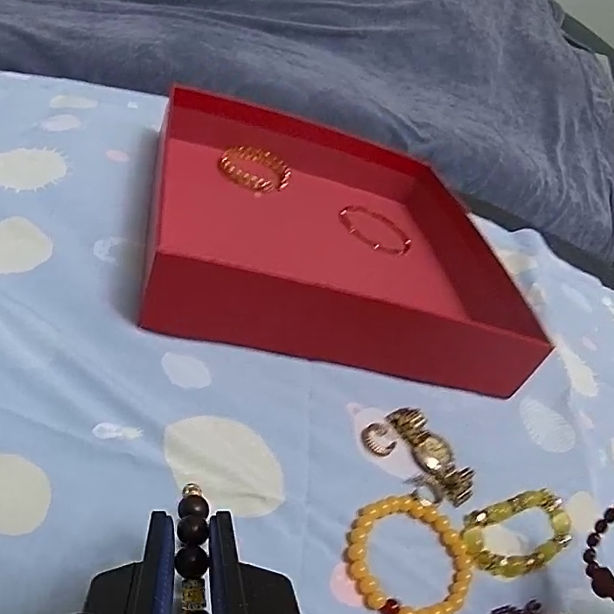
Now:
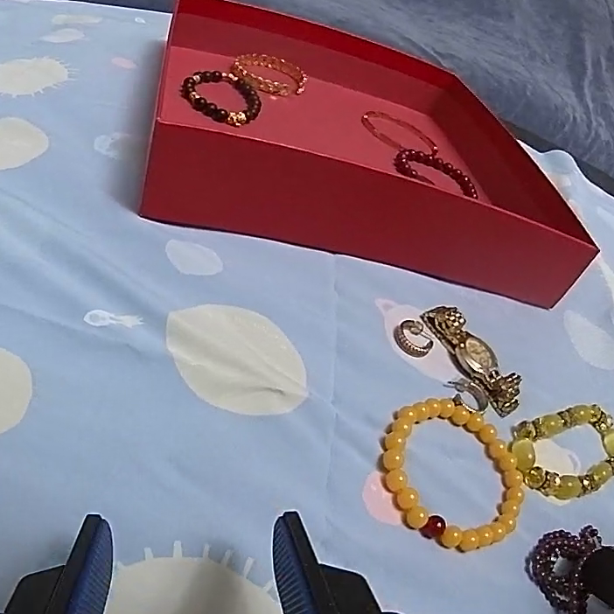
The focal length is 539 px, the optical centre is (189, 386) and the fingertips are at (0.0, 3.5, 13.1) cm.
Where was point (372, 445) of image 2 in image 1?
[339, 539]
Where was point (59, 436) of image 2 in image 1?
[74, 536]
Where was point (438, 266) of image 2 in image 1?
[404, 367]
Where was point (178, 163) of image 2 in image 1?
[175, 282]
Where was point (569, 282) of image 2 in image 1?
[526, 375]
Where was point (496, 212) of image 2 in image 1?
[457, 321]
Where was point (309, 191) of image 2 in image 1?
[290, 310]
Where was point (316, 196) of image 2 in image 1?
[296, 314]
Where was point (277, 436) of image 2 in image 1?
[258, 535]
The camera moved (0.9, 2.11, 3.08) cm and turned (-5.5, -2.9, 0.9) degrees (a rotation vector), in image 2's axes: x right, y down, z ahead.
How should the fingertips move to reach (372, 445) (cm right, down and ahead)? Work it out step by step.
In image 1: (339, 539)
Lens distortion: too large to triangulate
Estimated depth ≈ 18.2 cm
Right of the camera ≈ 6.5 cm
Down from the camera ≈ 2.1 cm
From the fingertips = (right, down, depth) - fingertips = (6.5, 2.1, 18.2) - (0.0, 3.5, 13.1) = (6.5, -1.4, 5.1) cm
Is that point where the fingertips would close? no
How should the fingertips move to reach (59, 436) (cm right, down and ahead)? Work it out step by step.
In image 1: (74, 536)
Lens distortion: small
Without the rotation = (74, 536) rotated by (5.5, 2.9, -0.9) degrees = (106, 482)
Parallax in x = 106 - 59 = 47 px
Pixels from centre = 106 - 189 = -83 px
Depth = (focal length * move right - pixels from centre * move ahead) / parallax = (539 * 0.9 - (-83) * 3.08) / 47 = (485.1 - (-255.64)) / 47 = 740.74 / 47 = 15.8 cm
Right of the camera = (x - centre x) * depth / focal length = (59 - 189) * 15.8 / 539 = -3.8 cm
Down from the camera = (y - centre y) * depth / focal length = (436 - 386) * 15.8 / 539 = 1.5 cm
From the fingertips = (right, down, depth) - fingertips = (-3.8, 1.5, 15.8) - (0.0, 3.5, 13.1) = (-3.8, -2.0, 2.7) cm
Is that point where the fingertips would close? no
